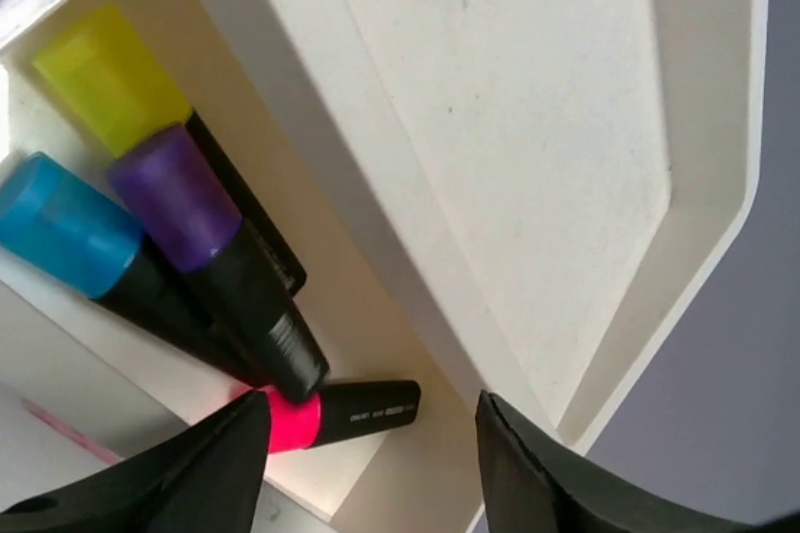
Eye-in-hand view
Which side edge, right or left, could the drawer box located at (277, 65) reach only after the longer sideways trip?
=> right
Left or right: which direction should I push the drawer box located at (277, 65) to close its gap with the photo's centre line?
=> right
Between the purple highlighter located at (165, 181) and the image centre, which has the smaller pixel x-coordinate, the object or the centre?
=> the object
